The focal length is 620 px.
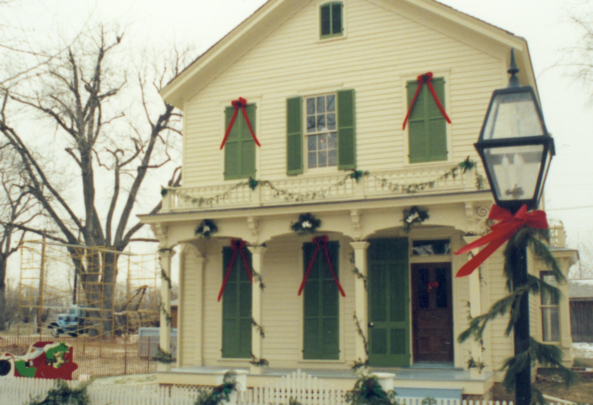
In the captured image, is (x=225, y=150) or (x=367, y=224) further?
(x=225, y=150)

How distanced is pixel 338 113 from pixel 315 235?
2.95m

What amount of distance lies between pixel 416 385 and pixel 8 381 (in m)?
7.27

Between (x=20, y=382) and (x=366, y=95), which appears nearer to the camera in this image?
(x=20, y=382)

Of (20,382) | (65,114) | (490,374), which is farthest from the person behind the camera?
(65,114)

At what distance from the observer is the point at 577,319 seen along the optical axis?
32.6 m

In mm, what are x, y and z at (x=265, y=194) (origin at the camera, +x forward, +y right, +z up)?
(14358, -713, 183)

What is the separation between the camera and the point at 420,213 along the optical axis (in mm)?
12704

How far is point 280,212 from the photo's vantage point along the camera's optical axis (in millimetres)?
13601

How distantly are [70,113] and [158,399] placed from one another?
30315mm

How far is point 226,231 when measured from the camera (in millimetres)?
14299

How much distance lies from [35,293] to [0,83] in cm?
4944

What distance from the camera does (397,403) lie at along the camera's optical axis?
23.9 ft

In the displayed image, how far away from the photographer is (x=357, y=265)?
43.3ft

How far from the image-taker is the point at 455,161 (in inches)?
544

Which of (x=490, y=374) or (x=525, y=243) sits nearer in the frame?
(x=525, y=243)

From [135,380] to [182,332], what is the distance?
2559 mm

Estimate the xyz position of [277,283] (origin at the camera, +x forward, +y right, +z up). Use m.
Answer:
(14.95, -0.46, -1.94)

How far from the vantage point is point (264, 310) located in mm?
14865

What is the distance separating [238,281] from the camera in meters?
15.3

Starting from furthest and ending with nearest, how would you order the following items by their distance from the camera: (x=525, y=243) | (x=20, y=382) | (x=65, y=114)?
1. (x=65, y=114)
2. (x=20, y=382)
3. (x=525, y=243)

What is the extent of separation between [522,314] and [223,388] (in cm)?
478

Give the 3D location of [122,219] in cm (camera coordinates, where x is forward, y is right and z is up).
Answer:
(3720, -1061, -100)
